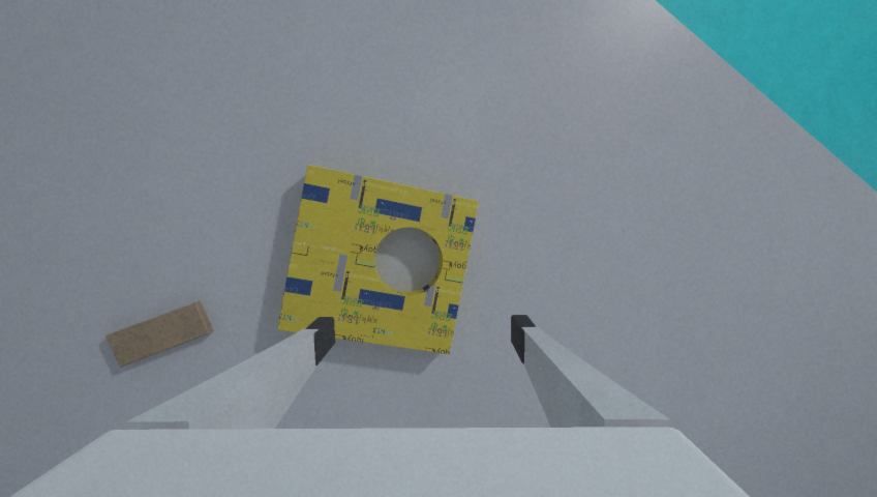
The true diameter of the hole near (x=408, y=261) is 4.6 cm.
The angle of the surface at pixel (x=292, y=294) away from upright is 90°.
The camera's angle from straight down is 8°.
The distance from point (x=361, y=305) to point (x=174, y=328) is 12.0 cm.
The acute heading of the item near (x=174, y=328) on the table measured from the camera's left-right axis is 20°.
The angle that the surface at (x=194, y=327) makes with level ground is 0°.
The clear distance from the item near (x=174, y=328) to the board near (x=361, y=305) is 4.5 cm.
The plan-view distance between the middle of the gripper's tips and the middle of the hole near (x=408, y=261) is 2.4 cm.
